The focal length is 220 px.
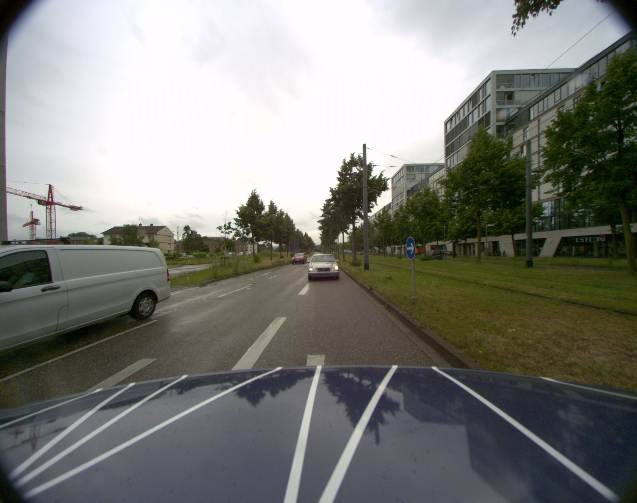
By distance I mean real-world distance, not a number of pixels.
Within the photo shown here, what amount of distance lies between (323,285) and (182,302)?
6.00 meters

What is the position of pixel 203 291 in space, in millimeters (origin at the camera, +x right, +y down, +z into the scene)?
(-5546, 1801, 10665)

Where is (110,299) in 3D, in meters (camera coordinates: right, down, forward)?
(-4.45, 0.96, 4.76)

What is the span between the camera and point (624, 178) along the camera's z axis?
10671mm

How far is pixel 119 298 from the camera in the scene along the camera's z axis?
16.3ft

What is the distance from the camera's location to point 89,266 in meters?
4.51

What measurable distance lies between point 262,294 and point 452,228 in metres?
45.2

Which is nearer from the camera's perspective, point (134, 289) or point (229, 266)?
point (134, 289)

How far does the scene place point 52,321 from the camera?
3.78m

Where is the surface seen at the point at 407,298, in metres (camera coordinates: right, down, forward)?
(2.56, 1.30, 6.52)

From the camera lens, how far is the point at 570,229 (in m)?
35.2

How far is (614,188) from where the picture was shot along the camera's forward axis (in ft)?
32.4

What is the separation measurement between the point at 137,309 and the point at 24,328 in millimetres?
1903

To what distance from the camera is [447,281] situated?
34.4 feet

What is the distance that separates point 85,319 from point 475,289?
10943mm

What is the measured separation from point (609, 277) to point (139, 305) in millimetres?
19065

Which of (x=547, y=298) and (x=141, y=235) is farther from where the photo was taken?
(x=141, y=235)

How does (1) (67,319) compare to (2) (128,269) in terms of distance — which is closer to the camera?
(1) (67,319)

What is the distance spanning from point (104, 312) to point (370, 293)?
7021 mm

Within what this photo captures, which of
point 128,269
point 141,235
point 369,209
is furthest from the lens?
point 141,235

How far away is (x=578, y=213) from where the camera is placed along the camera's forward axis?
21098 millimetres

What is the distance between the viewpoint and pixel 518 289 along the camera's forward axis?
8025 mm

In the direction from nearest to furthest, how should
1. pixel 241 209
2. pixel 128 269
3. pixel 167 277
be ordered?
pixel 128 269 < pixel 167 277 < pixel 241 209
